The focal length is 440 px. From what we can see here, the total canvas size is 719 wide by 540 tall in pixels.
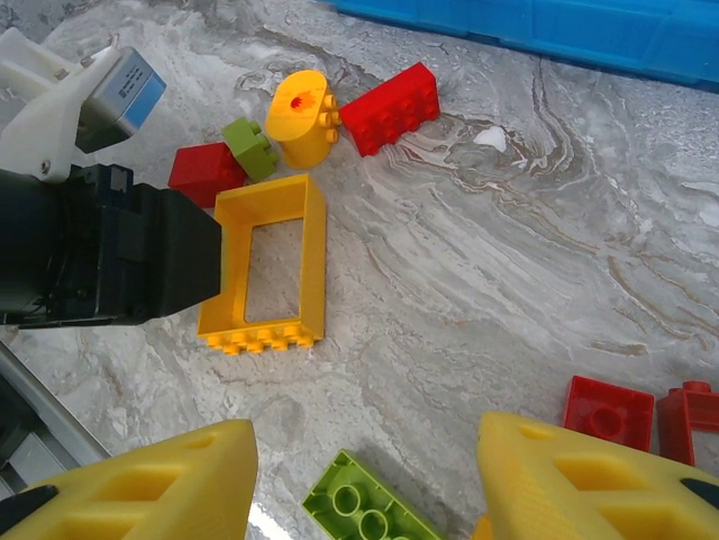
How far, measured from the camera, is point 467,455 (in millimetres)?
211

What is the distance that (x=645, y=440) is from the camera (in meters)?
0.177

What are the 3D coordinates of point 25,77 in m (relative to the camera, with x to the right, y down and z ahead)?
(-0.148, -0.085, 0.191)

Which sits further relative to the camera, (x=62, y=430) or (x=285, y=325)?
(x=62, y=430)

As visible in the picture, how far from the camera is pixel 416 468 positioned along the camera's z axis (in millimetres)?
215

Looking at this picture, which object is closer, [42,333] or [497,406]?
[497,406]

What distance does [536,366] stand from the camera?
22.0 cm

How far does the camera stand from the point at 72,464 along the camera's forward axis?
0.867ft

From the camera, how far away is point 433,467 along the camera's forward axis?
0.213 metres

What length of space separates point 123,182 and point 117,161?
0.754 feet

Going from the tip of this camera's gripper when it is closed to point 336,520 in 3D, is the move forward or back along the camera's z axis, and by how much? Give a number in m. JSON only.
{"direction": "forward", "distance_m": 0.106}

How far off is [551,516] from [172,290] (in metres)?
0.173

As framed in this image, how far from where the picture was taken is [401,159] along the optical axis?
0.295 m

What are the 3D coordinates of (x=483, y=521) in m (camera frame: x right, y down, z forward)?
(0.052, 0.107, 0.186)

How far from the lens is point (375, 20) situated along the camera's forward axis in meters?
0.362

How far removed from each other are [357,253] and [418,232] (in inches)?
1.56

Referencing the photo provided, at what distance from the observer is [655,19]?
224mm

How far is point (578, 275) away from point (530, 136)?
9.8cm

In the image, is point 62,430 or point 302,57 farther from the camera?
point 302,57

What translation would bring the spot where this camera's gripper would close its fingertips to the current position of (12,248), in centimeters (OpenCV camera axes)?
(-11.9, -4.3, 5.3)

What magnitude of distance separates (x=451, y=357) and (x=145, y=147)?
0.306 metres

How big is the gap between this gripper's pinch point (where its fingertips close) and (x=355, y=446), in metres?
0.144

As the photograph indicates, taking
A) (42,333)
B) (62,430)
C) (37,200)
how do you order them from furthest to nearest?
1. (42,333)
2. (62,430)
3. (37,200)

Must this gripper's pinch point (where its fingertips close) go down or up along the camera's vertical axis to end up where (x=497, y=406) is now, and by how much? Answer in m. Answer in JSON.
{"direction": "down", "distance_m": 0.032}

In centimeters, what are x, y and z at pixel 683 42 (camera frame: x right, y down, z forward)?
(16.6, -11.8, 22.4)

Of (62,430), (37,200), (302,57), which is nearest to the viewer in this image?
(37,200)

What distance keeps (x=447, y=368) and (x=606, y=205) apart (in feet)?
0.423
